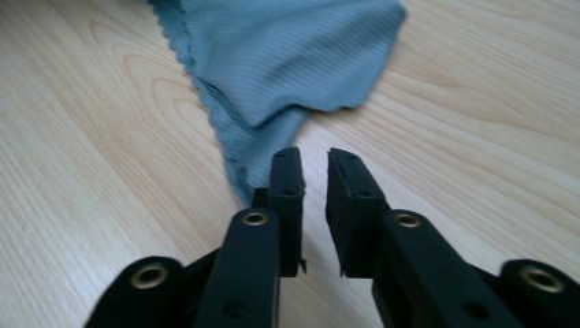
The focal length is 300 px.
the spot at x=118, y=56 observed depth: 0.178 m
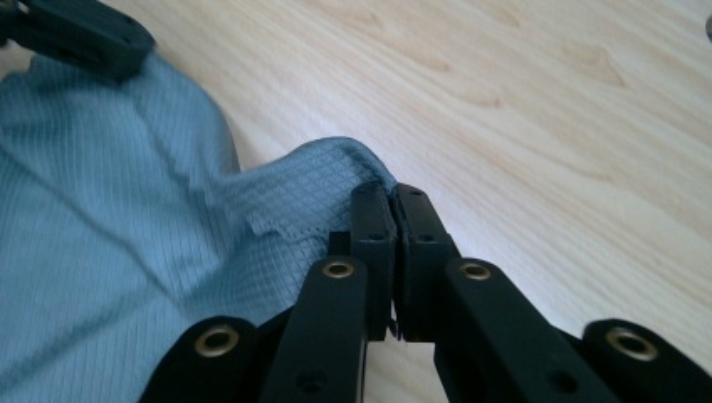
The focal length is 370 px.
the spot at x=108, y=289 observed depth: 0.128 m
